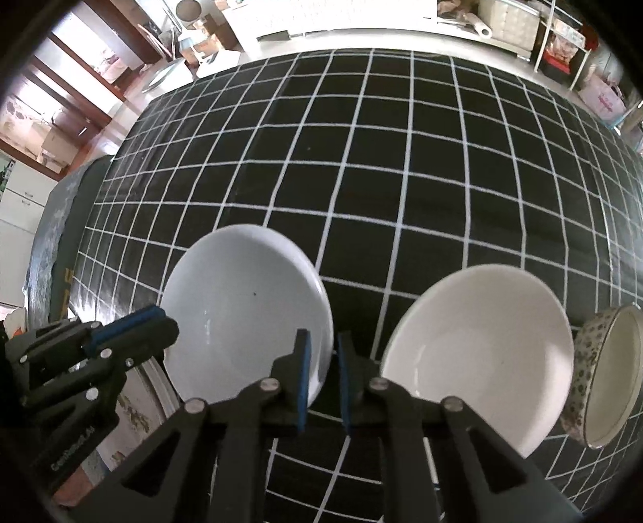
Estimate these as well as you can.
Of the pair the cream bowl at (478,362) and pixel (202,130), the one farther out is pixel (202,130).
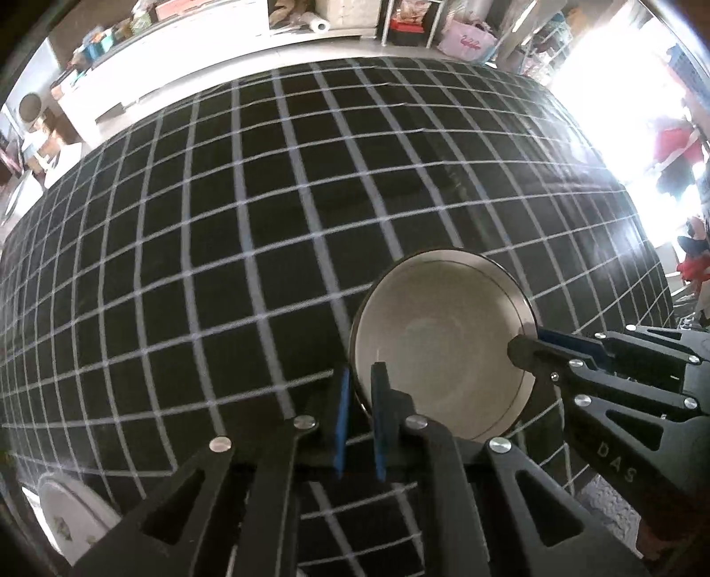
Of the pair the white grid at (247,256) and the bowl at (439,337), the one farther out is the white grid.
